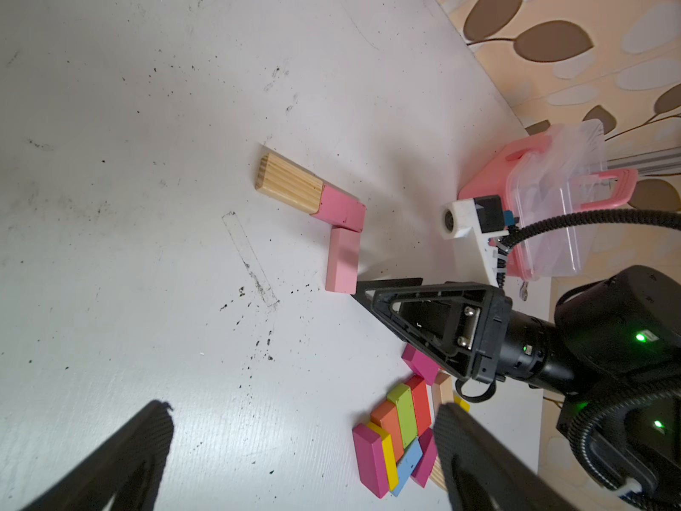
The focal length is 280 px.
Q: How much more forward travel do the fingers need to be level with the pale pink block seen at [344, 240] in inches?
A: 7.8 in.
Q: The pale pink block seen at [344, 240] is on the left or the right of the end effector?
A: Right.
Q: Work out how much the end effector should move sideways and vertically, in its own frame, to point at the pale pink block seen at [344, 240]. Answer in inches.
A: 1.6 in to the right, 1.1 in down.
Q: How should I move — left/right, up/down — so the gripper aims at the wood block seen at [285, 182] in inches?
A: 0.7 in to the left, 1.2 in up.
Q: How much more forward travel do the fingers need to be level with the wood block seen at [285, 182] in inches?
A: 7.2 in.
